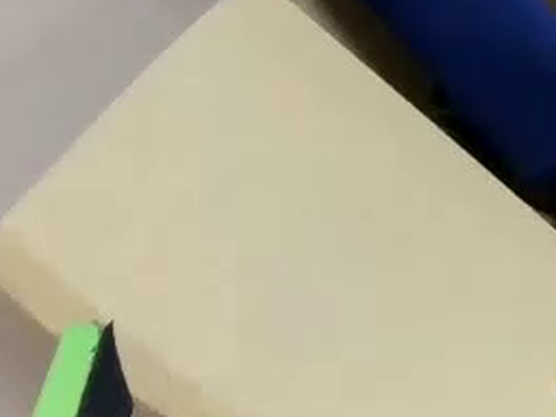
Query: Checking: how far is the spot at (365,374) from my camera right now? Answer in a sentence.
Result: I'd say 30.8 cm.
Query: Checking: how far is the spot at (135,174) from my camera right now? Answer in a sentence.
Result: I'd say 30.9 cm.
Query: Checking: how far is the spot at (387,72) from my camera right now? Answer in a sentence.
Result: I'd say 48.3 cm.
